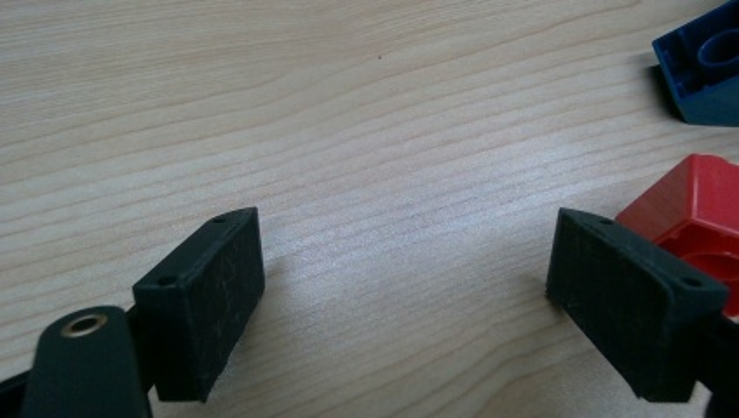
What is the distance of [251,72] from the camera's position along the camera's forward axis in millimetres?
142

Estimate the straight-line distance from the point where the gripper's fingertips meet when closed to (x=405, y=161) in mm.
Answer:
25

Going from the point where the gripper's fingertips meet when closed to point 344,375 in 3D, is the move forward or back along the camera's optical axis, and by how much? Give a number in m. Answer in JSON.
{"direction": "back", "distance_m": 0.021}

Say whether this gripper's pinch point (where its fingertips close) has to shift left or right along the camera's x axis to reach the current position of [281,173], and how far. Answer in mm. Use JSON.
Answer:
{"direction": "left", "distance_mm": 38}

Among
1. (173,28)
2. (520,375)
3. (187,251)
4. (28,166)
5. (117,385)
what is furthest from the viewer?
(173,28)

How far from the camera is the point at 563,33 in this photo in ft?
0.503

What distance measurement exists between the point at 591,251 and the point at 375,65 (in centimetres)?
10.3

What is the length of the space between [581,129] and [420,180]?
0.197 ft

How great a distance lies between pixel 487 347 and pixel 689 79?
4.56 inches

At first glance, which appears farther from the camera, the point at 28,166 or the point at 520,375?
the point at 28,166

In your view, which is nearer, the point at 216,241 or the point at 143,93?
the point at 216,241

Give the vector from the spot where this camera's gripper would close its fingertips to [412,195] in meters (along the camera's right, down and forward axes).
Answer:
(0.003, -0.012, 0.003)

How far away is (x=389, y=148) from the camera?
0.125 metres

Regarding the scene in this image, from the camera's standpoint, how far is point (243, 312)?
77 mm

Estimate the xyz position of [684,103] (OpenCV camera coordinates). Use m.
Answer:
(0.104, -0.035, 0.124)

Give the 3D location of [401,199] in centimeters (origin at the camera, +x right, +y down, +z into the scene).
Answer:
(1.0, -0.3, 11.6)

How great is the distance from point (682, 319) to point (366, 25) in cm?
14.4

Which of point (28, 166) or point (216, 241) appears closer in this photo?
point (216, 241)

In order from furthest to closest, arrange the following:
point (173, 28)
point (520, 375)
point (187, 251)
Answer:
point (173, 28) → point (520, 375) → point (187, 251)

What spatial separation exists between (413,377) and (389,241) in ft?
0.120

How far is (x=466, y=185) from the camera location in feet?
0.389

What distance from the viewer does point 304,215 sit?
0.114 m

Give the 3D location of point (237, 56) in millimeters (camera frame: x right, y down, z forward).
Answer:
(-51, -59, 146)

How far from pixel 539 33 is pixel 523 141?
58 mm

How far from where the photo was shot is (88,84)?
0.139 m

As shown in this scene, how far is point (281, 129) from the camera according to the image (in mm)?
129

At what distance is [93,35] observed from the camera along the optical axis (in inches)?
5.99
